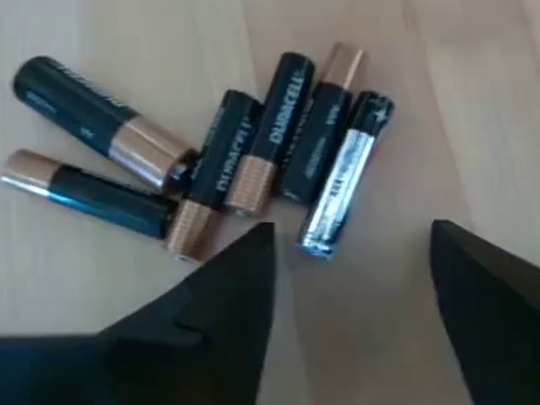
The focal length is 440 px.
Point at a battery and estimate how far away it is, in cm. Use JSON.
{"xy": [372, 107], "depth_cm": 11.2}
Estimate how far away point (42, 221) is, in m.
0.11
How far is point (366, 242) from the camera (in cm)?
11.1
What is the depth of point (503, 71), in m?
0.12
